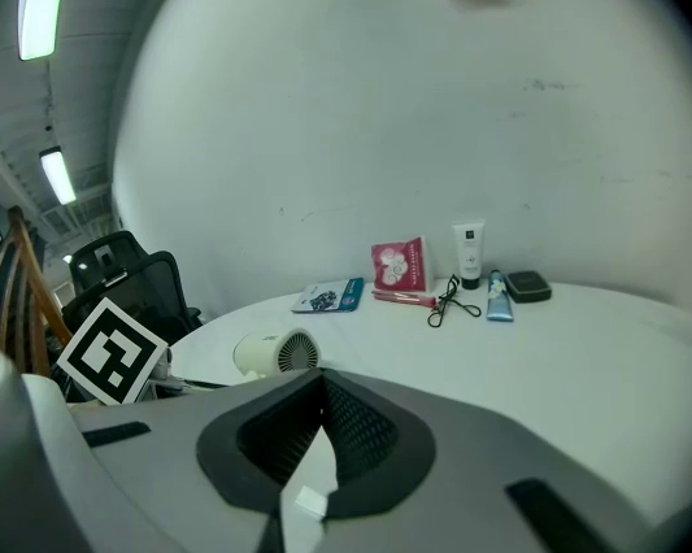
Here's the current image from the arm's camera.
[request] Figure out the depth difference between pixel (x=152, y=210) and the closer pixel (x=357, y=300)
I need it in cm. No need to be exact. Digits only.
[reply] 49
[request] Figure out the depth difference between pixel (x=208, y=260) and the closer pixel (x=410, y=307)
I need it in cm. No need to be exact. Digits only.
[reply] 41
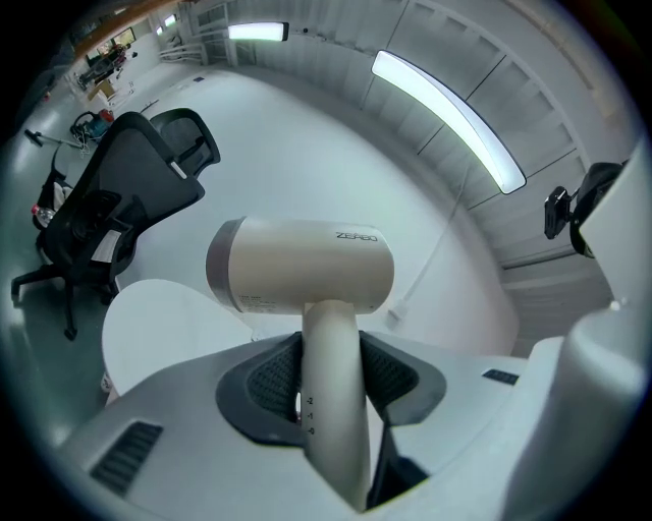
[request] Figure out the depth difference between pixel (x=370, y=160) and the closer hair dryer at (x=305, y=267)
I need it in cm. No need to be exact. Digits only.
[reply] 91
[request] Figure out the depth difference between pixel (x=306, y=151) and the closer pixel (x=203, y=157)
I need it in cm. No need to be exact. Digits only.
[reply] 50
